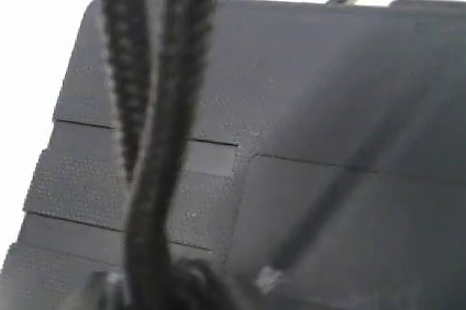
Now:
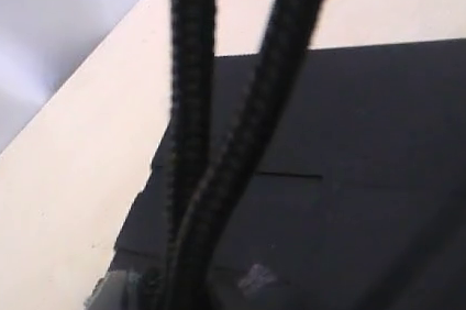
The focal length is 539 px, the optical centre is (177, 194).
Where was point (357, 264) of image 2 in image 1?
[274, 238]
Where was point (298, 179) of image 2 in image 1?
[214, 149]
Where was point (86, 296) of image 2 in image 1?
out of view
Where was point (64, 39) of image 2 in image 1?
out of view
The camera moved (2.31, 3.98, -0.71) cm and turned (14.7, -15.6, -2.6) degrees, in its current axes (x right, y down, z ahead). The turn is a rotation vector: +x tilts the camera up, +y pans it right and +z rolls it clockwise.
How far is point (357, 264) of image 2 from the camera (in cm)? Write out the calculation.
In image 1: (274, 238)
Lens distortion: small
Without the rotation = (274, 238) rotated by (-14.7, 15.6, 2.6) degrees = (444, 405)
Parallax in y = 405 - 264 = 141 px
Pixels from centre = 405 - 194 = 211 px
Depth = (focal length * move down - pixels from centre * move ahead) / parallax = (539 * 3.98 - 211 * (-0.71)) / 141 = (2145.22 - (-149.81)) / 141 = 2295.03 / 141 = 16.3 cm
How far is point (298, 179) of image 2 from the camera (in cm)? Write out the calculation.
In image 1: (214, 149)
Lens distortion: small
Without the rotation = (214, 149) rotated by (-14.7, 15.6, 2.6) degrees = (369, 296)
Parallax in y = 296 - 179 = 117 px
Pixels from centre = 296 - 194 = 102 px
Depth = (focal length * move down - pixels from centre * move ahead) / parallax = (539 * 3.98 - 102 * (-0.71)) / 117 = (2145.22 - (-72.42)) / 117 = 2217.64 / 117 = 19.0 cm
